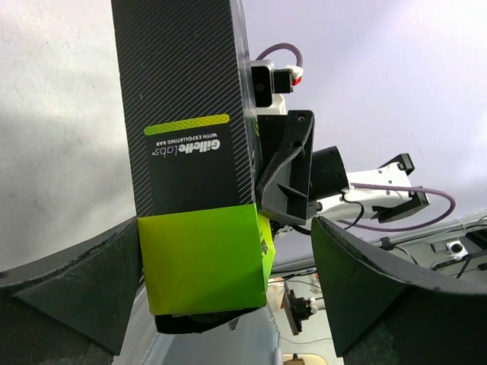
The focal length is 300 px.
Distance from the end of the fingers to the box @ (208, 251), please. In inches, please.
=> The box @ (208, 251) is 0.9 inches away.
